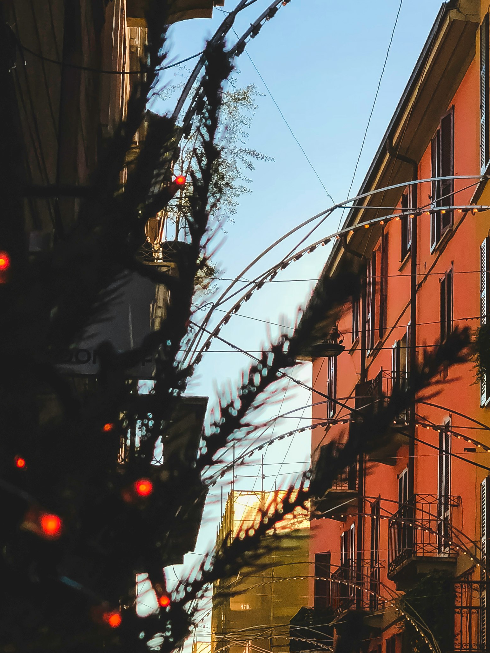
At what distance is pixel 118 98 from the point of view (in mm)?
2310

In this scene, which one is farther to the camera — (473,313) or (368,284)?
(473,313)

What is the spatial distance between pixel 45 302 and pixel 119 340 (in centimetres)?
148

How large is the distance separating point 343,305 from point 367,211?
36862mm

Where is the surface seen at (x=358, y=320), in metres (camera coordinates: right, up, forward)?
(0.53, 0.03, 7.15)

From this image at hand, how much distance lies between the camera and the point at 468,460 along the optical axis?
1705 cm

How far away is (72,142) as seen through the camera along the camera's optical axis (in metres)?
12.2

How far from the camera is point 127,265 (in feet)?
6.03

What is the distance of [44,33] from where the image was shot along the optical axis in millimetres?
9540

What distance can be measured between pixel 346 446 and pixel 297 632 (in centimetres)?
3787

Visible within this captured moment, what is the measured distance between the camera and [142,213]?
1.85 meters

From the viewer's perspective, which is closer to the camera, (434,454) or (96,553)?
(96,553)

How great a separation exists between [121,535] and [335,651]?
0.30m

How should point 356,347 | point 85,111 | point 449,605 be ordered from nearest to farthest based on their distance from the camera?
point 356,347 → point 85,111 → point 449,605

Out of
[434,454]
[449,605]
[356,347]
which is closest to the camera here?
[356,347]

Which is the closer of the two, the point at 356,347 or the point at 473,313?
the point at 356,347

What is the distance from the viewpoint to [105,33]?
620 inches

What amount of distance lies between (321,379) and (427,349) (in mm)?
45069

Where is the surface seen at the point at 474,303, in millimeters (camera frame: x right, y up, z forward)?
(4265, 429, 28557)

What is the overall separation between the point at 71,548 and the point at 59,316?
272 mm

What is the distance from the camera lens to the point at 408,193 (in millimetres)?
37694

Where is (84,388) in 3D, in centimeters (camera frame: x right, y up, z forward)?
(-23, -9, 224)

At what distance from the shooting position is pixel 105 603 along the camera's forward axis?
67.1 inches
